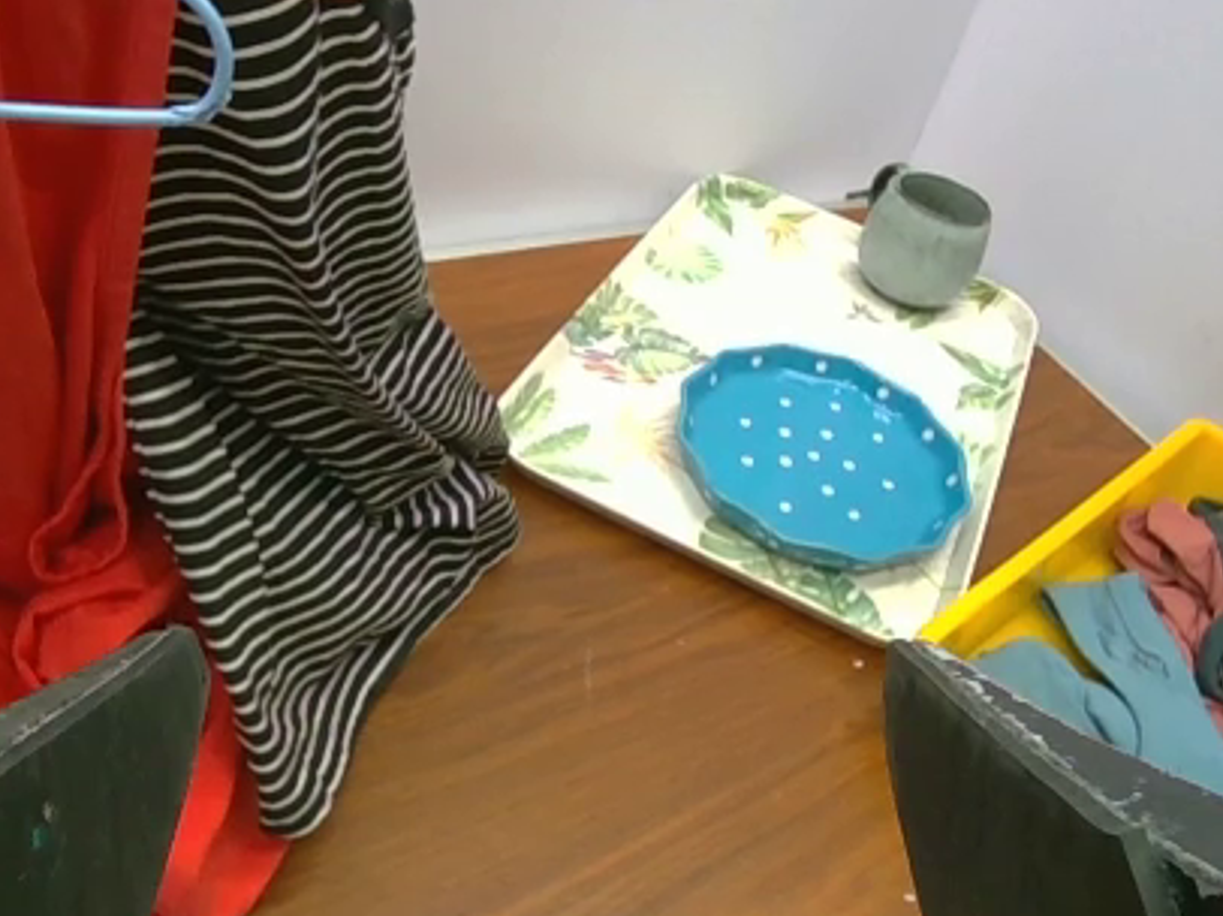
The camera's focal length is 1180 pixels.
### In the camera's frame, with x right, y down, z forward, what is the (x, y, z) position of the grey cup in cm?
(24.5, -16.8, 89.9)

